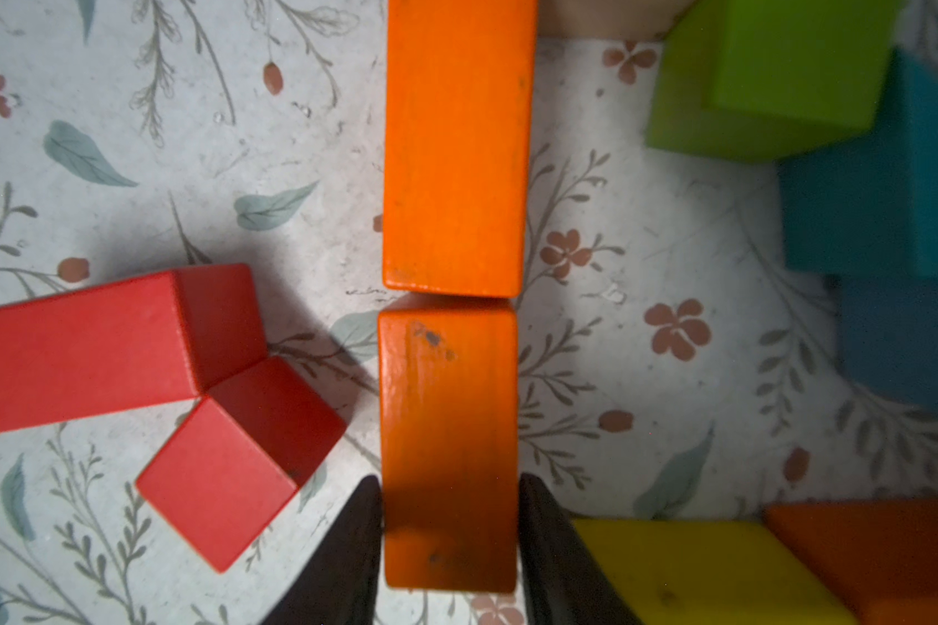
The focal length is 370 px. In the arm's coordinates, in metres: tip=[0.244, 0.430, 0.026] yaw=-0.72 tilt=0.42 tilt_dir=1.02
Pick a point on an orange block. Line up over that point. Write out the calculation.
Orange block: at (447, 409)
Spot straight below the gripper: (456, 498)
Gap right in the picture ≈ -0.001 m
Gap up in the picture ≈ 0.028 m
Picture right, in the arm's axes = (cos(yaw), sin(yaw)) = (cos(-0.72), sin(-0.72)) = (0.752, -0.659)
Picture up, in the arm's axes = (-sin(yaw), cos(yaw)) = (0.659, 0.752)
Move = gap right × picture right + gap up × picture up = -0.001 × (0.752, -0.659) + 0.028 × (0.659, 0.752) = (0.018, 0.022) m
New position = tip + move = (0.244, 0.430) + (0.018, 0.022) = (0.262, 0.452) m
Distance to move = √(0.018² + 0.022²) = 0.028 m
Lined up before moving (within 0.02 m)? 0.028 ≥ 0.02, so no
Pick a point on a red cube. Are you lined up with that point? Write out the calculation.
Red cube: at (221, 490)
Spot straight below the gripper: (456, 498)
Gap right in the picture ≈ -0.053 m
Gap up in the picture ≈ 0.008 m
Picture right, in the arm's axes = (cos(yaw), sin(yaw)) = (cos(-0.72), sin(-0.72)) = (0.752, -0.659)
Picture up, in the arm's axes = (-sin(yaw), cos(yaw)) = (0.659, 0.752)
Move = gap right × picture right + gap up × picture up = -0.053 × (0.752, -0.659) + 0.008 × (0.659, 0.752) = (-0.035, 0.041) m
New position = tip + move = (0.244, 0.430) + (-0.035, 0.041) = (0.209, 0.471) m
Distance to move = √((-0.035)² + 0.041²) = 0.054 m
Lined up (within 0.02 m)? 0.054 ≥ 0.02, so no
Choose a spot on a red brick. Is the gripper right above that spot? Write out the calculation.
Red brick: at (82, 351)
Spot straight below the gripper: (456, 498)
Gap right in the picture ≈ -0.085 m
Gap up in the picture ≈ 0.037 m
Picture right, in the arm's axes = (cos(yaw), sin(yaw)) = (cos(-0.72), sin(-0.72)) = (0.752, -0.659)
Picture up, in the arm's axes = (-sin(yaw), cos(yaw)) = (0.659, 0.752)
Move = gap right × picture right + gap up × picture up = -0.085 × (0.752, -0.659) + 0.037 × (0.659, 0.752) = (-0.040, 0.084) m
New position = tip + move = (0.244, 0.430) + (-0.040, 0.084) = (0.204, 0.514) m
Distance to move = √((-0.040)² + 0.084²) = 0.093 m
Lined up (within 0.02 m)? 0.093 ≥ 0.02, so no
